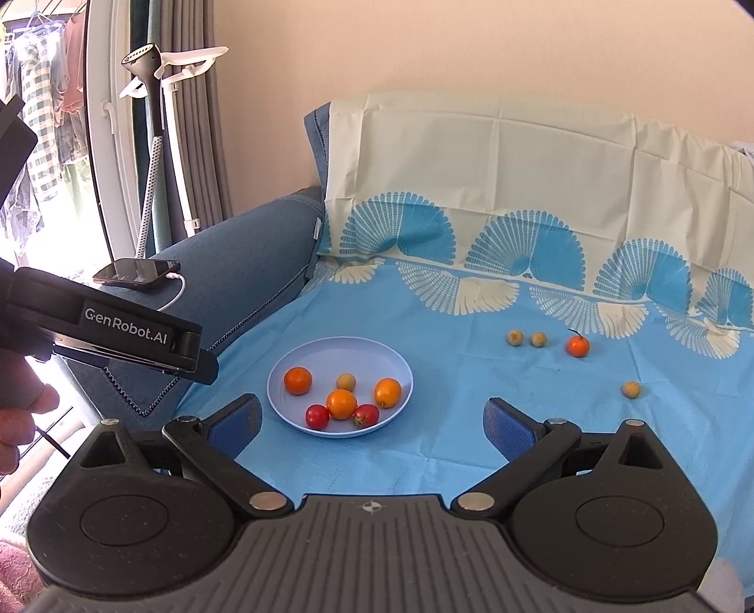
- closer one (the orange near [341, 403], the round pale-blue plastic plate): The orange
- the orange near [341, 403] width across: 3.8 centimeters
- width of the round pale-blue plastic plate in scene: 19.2 centimeters
